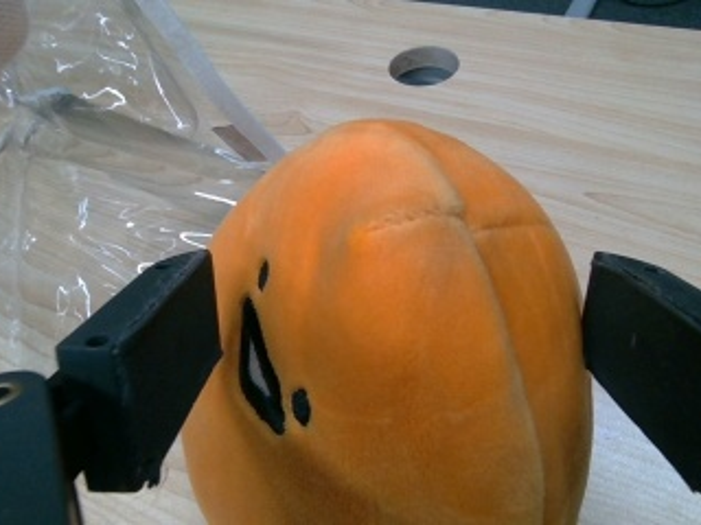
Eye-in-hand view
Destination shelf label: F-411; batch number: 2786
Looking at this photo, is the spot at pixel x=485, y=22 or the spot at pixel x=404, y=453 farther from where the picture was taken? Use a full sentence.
Of the spot at pixel x=485, y=22 and the spot at pixel x=404, y=453, the camera is farther from the spot at pixel x=485, y=22.

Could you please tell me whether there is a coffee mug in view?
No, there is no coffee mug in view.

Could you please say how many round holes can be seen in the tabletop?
One hole.

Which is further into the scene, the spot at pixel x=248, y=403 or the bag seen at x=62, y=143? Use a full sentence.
From the camera's viewpoint, the farther of the spot at pixel x=248, y=403 and the bag seen at x=62, y=143 is the bag seen at x=62, y=143.

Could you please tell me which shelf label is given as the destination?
The destination shelf label is F-411.

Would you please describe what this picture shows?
An orange plush toy with an embroidered face sits between two black gripper jaws above a light wood-grain table, with clear plastic packaging beside it.

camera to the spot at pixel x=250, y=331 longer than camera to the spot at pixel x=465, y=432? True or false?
true

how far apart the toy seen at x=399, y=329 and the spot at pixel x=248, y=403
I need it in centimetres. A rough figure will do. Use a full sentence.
The estimated distance from the spot at pixel x=248, y=403 to the toy seen at x=399, y=329 is 4 centimeters.

